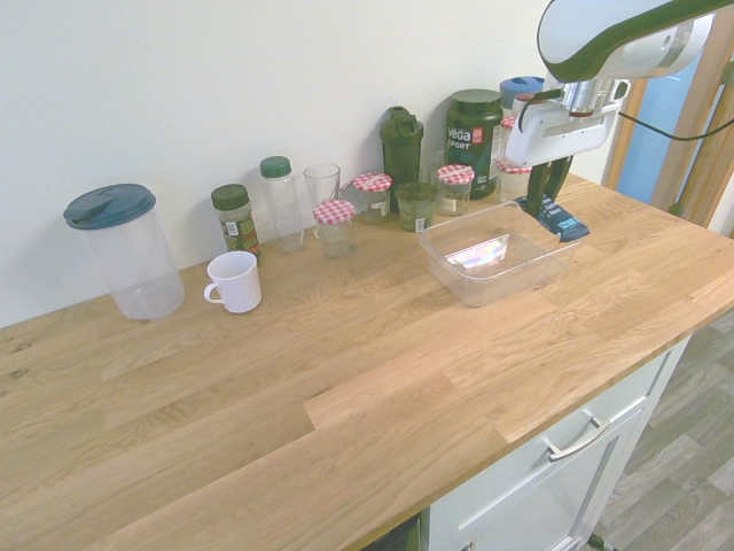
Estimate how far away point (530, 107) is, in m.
0.583
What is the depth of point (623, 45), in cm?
43.7
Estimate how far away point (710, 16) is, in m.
0.467
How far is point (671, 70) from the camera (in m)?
0.500
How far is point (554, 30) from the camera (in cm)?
46.7
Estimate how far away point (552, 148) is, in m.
0.632
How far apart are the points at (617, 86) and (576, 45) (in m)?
0.203
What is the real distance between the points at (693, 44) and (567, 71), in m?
0.134
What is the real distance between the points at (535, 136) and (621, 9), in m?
0.195
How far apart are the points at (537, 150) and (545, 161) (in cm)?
4.5
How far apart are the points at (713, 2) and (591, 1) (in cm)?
10.9
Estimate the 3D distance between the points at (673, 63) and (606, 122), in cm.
18.5
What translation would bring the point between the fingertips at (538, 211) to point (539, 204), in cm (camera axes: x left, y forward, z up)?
0.9, -2.8, 0.7
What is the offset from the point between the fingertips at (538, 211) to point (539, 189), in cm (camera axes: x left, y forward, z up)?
1.5, -4.5, 2.7
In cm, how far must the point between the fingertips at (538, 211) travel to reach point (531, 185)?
5.6
